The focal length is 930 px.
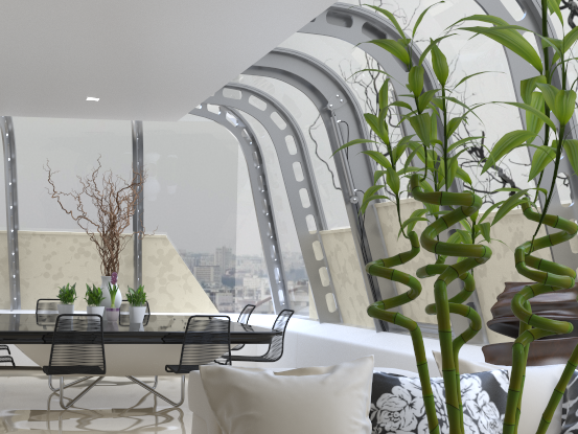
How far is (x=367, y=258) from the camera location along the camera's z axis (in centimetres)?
866

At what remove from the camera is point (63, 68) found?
7.74 m

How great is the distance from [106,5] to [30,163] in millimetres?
5950

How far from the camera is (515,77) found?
5.72 metres

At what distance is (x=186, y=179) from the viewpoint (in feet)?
38.2

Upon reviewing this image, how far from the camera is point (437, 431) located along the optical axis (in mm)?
1621

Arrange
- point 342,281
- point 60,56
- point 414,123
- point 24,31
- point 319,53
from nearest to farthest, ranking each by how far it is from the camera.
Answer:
point 414,123 < point 24,31 < point 60,56 < point 319,53 < point 342,281

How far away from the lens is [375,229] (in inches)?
340

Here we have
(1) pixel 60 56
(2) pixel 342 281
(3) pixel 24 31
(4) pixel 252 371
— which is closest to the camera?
(4) pixel 252 371

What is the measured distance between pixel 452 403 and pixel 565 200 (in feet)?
15.6

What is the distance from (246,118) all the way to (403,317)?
9.65 m

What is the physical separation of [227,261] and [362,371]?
887 centimetres

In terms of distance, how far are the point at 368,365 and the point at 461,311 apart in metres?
1.53

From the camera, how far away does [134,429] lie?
283 inches

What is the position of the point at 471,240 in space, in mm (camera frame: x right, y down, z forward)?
(343, 44, 1742)

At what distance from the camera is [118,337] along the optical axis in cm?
742

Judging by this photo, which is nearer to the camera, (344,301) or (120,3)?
(120,3)

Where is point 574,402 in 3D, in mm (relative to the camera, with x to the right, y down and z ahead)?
(1011, 655, 3253)

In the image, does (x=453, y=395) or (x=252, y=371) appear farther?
(x=252, y=371)

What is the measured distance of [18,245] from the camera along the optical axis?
11610 millimetres

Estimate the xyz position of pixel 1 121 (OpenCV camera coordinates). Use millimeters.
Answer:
(-3358, -1105, 10911)

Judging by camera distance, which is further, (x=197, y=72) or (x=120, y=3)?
(x=197, y=72)

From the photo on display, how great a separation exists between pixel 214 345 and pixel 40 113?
396cm
